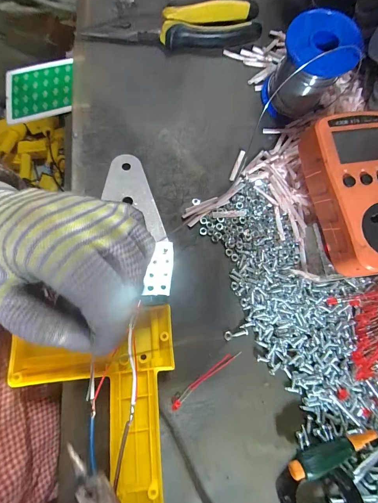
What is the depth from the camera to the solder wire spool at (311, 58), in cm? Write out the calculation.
Edges: (352, 19), (264, 109)
Actual span across the line of sight ≈ 11.2 cm
Span in pixels = √((352 - 264)² + (109 - 19)²) = 126 px
Focal length ≈ 260 px
Distance from the camera = focal length × actual span / span in pixels = 260 × 11.2 / 126 = 23.1 cm
